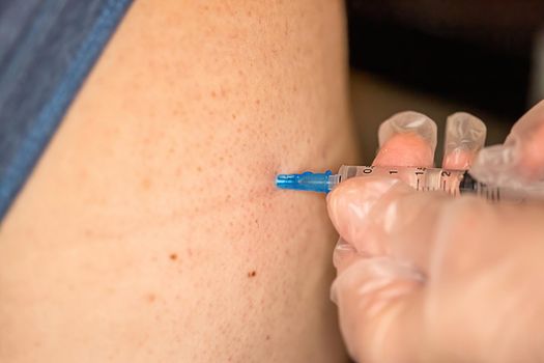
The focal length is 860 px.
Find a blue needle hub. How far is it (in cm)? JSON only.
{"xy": [306, 182], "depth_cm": 27.9}
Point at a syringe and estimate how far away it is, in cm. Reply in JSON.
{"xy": [406, 175], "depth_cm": 28.0}
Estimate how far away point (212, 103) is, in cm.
26.0
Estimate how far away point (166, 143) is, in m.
0.25
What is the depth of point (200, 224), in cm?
26.0
